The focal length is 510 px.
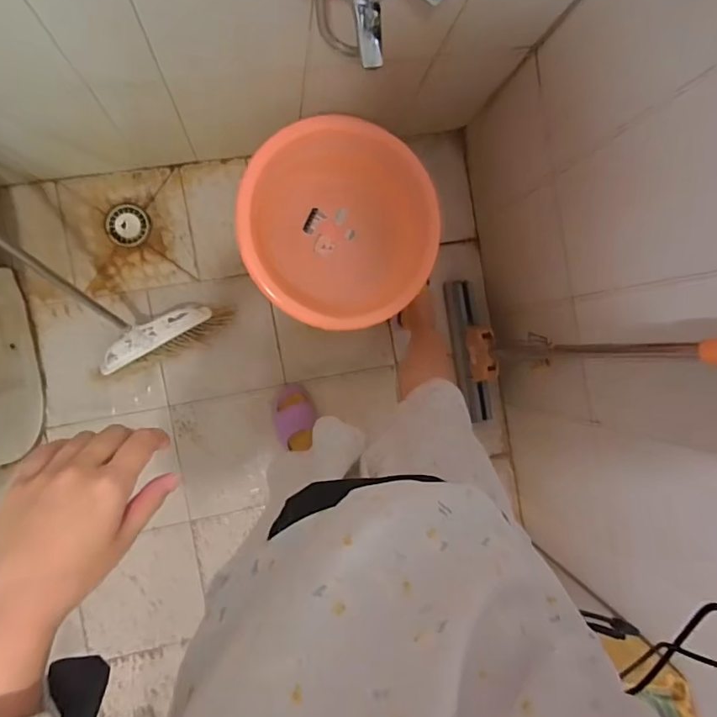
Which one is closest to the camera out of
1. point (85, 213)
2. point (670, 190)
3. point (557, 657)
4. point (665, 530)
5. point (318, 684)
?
point (318, 684)

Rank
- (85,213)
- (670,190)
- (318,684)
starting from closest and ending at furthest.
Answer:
(318,684) < (670,190) < (85,213)

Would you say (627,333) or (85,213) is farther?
(85,213)

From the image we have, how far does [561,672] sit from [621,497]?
2.459 feet

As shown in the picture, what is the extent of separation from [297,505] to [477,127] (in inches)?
40.64

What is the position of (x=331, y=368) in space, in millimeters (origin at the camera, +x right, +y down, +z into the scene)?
(-70, 25, 1278)

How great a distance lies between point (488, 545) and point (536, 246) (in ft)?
2.634

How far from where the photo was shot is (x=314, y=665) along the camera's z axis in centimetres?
25.9

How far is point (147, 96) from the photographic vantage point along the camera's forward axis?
2.973 feet

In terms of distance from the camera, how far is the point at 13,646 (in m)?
0.259

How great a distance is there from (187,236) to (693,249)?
40.29 inches

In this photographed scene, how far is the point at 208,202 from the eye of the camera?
4.002ft

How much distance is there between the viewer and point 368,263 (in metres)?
0.987

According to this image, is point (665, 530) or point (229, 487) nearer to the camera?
point (665, 530)

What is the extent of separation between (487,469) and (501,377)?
686mm

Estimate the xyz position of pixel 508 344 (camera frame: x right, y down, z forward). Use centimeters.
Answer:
(36.6, -3.6, 125.7)

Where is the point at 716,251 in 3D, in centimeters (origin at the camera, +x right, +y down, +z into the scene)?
(47.0, -14.1, 68.3)

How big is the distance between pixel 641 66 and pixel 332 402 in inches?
35.24

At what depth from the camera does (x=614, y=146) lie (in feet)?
2.700

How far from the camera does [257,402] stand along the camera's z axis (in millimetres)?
1274

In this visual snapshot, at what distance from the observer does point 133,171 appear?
1202 millimetres

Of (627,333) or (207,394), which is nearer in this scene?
(627,333)

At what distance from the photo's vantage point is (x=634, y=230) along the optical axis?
0.829 meters
